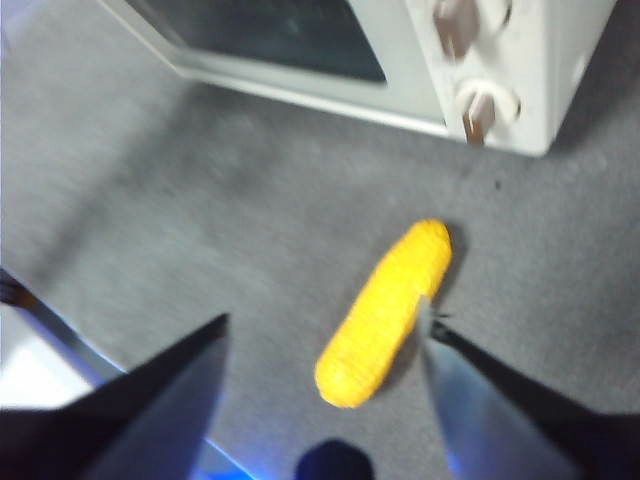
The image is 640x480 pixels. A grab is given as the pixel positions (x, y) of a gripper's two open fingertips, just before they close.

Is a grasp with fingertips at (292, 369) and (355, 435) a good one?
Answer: No

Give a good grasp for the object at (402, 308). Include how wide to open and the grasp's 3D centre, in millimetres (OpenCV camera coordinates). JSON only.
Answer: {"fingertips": [[357, 292], [432, 333]], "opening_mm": 59, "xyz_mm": [44, 50, 305]}

